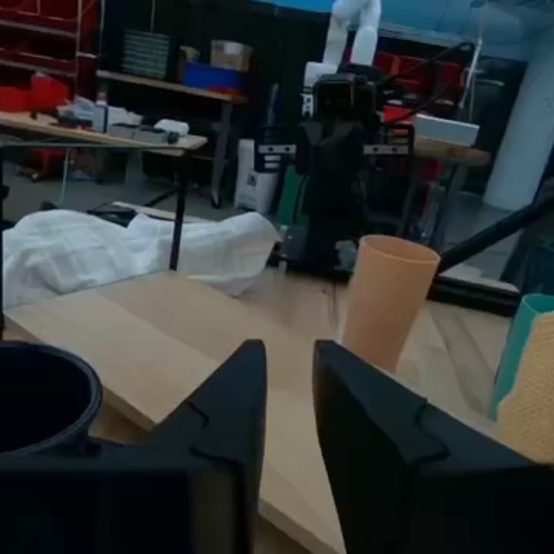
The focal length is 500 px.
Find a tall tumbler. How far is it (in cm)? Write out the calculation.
Position in the image: (396, 262)
Edge pixels: (349, 289), (418, 312)
Apparent span = √((418 - 349)² + (312 - 289)²) = 73 px
Actual span ≈ 6.9 cm
Depth = focal length × actual span / apparent span = 500 × 6.9 / 73 = 47.3 cm
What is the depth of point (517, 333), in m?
0.401
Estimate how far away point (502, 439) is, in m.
0.232
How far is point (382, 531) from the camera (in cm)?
6.8
